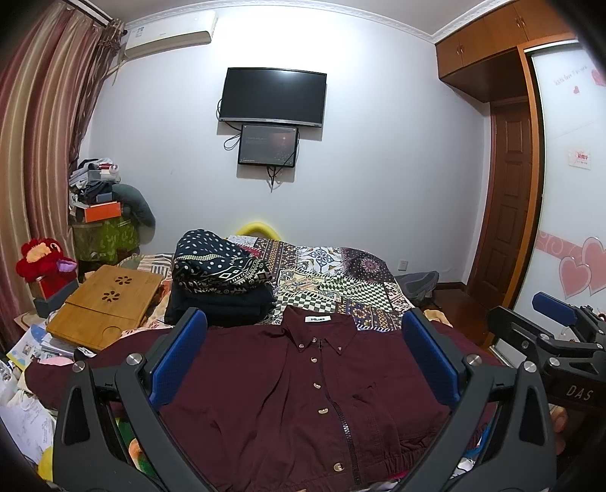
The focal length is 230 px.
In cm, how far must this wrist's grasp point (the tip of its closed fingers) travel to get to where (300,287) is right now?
56.3

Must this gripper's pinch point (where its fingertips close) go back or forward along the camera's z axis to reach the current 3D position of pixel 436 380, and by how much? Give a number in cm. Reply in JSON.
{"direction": "back", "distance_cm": 6.1}

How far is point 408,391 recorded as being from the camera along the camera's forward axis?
0.987ft

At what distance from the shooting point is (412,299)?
5.216ft

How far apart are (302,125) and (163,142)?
106.4 centimetres

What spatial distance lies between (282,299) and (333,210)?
1.19 metres

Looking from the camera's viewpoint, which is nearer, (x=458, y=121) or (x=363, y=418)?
(x=363, y=418)

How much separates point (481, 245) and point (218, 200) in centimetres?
242.9

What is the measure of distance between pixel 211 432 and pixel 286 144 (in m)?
1.57

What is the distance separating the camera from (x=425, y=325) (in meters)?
0.09

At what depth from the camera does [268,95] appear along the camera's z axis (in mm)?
1362

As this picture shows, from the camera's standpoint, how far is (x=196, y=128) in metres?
1.43

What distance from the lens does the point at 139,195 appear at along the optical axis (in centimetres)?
136.4

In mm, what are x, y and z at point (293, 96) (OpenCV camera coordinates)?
(-75, -1038, 1383)

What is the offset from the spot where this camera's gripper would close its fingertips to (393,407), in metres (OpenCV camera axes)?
(0.133, 0.208, 0.134)

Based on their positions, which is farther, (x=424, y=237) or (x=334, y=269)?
(x=424, y=237)

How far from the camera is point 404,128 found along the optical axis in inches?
62.29

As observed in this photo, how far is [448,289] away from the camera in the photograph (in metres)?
2.04

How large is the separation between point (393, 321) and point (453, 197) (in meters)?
1.74

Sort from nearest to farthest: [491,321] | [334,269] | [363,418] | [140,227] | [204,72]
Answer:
[491,321], [363,418], [334,269], [204,72], [140,227]

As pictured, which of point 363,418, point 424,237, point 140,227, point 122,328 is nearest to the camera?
point 363,418

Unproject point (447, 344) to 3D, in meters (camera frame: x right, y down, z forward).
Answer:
(0.057, 0.040, 0.074)

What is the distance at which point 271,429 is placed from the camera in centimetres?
21.5

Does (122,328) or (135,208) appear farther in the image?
(135,208)

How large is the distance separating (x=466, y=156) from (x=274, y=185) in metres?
1.81

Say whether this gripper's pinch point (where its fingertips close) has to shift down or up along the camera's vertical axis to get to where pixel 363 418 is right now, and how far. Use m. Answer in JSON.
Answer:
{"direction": "down", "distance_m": 0.178}

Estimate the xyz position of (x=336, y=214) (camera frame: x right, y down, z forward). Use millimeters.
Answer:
(239, -233, 1733)
